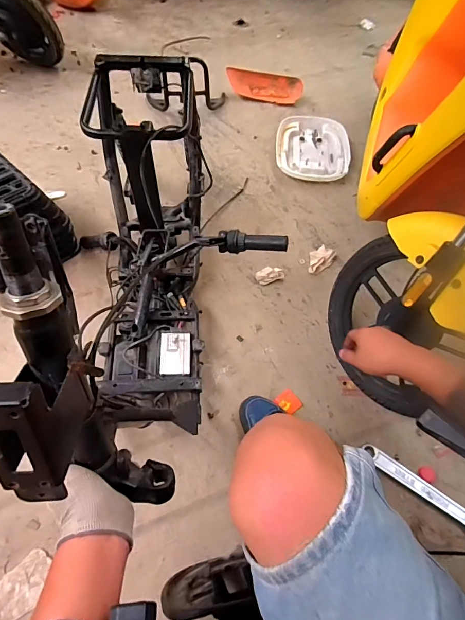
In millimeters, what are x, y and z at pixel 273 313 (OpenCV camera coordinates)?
(118, 9, 1005)

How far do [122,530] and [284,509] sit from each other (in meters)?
0.178

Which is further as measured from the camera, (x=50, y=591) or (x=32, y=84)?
(x=32, y=84)

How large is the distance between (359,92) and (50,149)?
4.544ft

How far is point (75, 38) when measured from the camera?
199.2cm

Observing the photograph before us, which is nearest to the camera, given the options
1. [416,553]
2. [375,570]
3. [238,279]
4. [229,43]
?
[375,570]

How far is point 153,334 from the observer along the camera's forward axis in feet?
2.923

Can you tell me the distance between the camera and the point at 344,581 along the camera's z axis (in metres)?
0.277

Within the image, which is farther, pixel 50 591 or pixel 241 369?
pixel 241 369

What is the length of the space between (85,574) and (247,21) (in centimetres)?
282.5

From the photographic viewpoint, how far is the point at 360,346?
0.575 metres

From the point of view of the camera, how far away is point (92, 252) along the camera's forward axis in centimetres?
112.2

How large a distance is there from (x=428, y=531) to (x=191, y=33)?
8.486 ft

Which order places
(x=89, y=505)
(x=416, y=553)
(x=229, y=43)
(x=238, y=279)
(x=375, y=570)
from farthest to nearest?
(x=229, y=43) > (x=238, y=279) > (x=89, y=505) > (x=416, y=553) > (x=375, y=570)

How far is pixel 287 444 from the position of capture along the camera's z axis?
0.310 m

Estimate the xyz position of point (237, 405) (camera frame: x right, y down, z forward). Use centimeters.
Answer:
(1.3, 23.1, 85.5)

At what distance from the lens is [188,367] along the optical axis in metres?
0.840

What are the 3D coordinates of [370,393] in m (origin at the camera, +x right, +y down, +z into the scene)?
(0.332, 0.202, 0.849)

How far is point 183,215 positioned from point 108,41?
161.4 cm

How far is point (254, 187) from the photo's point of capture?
4.310 ft

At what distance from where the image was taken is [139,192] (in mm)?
799

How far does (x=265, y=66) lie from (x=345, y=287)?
5.015 ft

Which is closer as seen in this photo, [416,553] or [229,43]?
[416,553]
